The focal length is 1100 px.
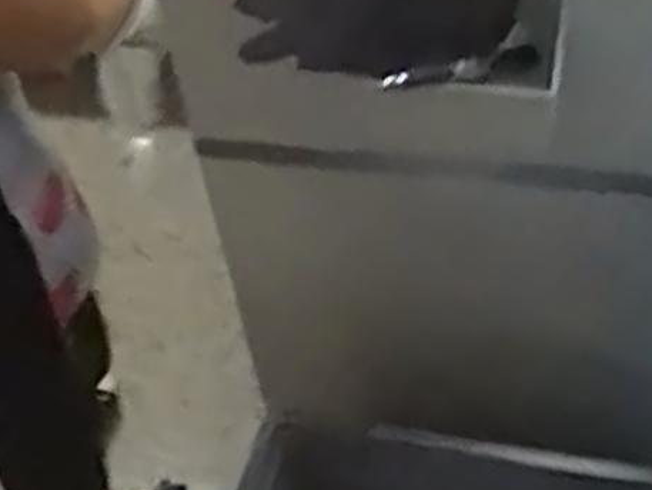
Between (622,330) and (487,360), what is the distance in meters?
0.122

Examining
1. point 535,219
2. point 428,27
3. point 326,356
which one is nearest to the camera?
point 428,27

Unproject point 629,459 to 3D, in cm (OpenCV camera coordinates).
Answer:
(25.3, 17.8, 89.1)

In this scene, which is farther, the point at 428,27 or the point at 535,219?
the point at 535,219

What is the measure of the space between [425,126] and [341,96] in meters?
0.067

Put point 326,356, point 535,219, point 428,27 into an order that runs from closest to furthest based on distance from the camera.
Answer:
point 428,27 < point 535,219 < point 326,356

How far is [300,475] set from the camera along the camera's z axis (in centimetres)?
104.9

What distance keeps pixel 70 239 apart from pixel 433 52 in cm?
43.1

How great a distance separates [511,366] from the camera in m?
0.922

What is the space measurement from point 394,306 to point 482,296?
0.262 feet

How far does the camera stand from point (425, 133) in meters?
0.842

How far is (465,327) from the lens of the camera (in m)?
0.924

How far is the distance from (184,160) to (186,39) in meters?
1.116

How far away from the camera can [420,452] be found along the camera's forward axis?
0.974m

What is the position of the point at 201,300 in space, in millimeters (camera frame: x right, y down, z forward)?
(-216, 100, 1980)

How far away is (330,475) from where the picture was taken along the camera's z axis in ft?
3.389

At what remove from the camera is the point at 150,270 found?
2.051 metres

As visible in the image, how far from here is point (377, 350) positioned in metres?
0.967

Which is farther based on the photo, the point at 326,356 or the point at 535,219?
the point at 326,356

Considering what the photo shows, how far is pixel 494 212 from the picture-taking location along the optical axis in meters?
0.861

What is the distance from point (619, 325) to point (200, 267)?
47.57 inches

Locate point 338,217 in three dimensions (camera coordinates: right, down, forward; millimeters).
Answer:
(12, -22, 903)
